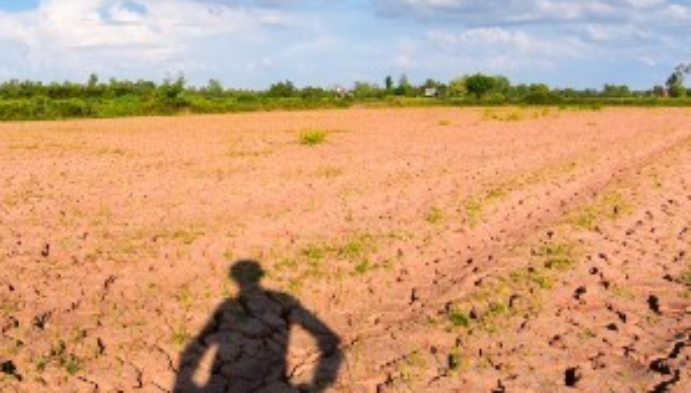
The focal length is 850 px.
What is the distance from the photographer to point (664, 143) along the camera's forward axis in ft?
86.7

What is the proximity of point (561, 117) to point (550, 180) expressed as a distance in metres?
30.4

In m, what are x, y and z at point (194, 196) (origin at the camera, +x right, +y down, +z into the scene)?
(-2.32, -0.01, 12.91)

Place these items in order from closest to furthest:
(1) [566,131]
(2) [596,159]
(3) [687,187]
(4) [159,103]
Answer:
1. (3) [687,187]
2. (2) [596,159]
3. (1) [566,131]
4. (4) [159,103]

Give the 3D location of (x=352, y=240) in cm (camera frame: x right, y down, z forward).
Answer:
(4, 49, 952)

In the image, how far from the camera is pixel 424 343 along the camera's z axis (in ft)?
19.4

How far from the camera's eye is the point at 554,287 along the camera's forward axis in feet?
25.0

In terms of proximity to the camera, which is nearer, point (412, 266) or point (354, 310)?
point (354, 310)

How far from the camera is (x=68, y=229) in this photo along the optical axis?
32.0 feet

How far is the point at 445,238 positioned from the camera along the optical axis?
32.8 ft

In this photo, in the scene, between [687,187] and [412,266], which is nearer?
[412,266]

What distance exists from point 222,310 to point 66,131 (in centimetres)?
2577

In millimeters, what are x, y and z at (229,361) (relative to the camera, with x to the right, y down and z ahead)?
(-758, 1075, 5467)

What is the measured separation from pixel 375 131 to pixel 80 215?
72.5 feet

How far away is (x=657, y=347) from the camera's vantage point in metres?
6.06

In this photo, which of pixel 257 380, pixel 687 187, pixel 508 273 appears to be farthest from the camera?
pixel 687 187

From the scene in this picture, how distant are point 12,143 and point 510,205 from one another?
52.9 feet

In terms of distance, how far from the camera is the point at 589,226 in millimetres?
10772

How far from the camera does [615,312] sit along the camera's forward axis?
694 centimetres

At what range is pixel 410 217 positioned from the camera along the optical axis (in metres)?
11.3

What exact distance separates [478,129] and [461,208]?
22.3 metres

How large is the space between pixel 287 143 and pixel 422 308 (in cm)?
1876

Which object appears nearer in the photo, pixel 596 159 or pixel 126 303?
pixel 126 303
